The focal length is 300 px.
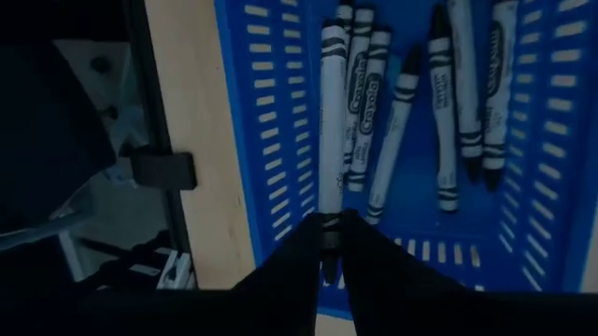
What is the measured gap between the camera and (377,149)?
6.21 inches

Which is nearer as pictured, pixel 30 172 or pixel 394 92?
pixel 394 92

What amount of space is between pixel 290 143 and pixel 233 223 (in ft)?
0.309

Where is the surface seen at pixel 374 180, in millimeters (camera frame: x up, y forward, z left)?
(-6, 159, -38)

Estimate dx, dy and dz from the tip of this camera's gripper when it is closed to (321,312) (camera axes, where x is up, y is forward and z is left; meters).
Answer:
(-0.044, 0.023, 0.001)

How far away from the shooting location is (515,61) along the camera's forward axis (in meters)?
0.118

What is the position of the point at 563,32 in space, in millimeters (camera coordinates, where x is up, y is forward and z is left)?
(40, 89, -77)

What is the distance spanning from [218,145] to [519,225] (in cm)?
16.5

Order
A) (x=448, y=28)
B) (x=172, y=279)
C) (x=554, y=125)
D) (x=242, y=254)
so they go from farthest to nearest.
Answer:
(x=172, y=279) > (x=242, y=254) > (x=448, y=28) > (x=554, y=125)

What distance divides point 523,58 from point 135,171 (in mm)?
239

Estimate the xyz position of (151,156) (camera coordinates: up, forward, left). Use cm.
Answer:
(0.9, 21.4, 10.5)

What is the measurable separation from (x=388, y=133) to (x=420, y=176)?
2.8 centimetres

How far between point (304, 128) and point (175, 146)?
10.6 cm

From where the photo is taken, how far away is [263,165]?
0.428ft

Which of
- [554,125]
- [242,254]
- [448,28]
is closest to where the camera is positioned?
[554,125]

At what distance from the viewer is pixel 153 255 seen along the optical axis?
0.399m

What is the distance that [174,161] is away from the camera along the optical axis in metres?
0.208

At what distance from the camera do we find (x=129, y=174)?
3.038ft

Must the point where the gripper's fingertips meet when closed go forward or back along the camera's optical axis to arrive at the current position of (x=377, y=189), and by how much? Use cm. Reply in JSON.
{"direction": "forward", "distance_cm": 4.8}

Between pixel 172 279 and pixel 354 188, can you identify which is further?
pixel 172 279

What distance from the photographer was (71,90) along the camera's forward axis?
75.6cm

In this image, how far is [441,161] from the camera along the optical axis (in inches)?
5.56

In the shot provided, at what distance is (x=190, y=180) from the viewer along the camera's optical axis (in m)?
0.210

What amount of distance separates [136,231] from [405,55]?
5.656ft

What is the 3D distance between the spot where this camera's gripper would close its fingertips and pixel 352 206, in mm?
65

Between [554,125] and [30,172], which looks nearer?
[554,125]

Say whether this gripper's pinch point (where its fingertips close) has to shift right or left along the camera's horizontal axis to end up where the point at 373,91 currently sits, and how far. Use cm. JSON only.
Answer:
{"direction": "right", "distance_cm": 2.3}
